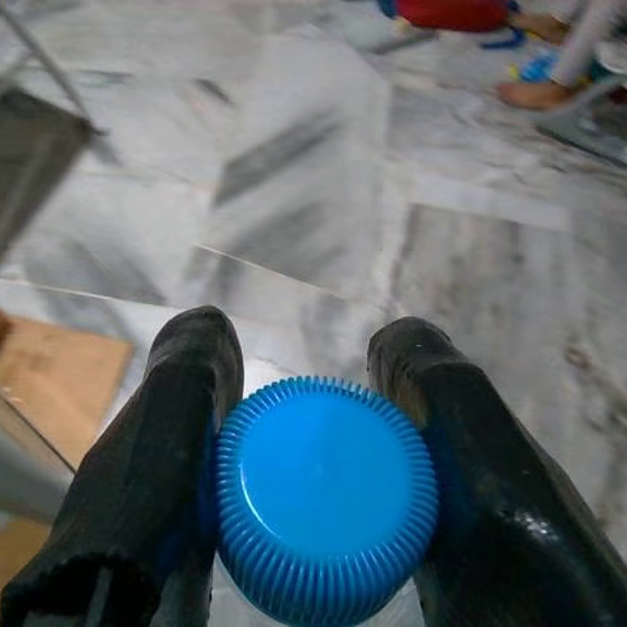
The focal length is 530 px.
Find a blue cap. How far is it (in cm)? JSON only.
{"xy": [325, 502], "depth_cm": 6.2}
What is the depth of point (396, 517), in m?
0.061
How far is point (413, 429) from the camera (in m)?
0.070
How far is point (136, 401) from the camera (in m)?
0.065
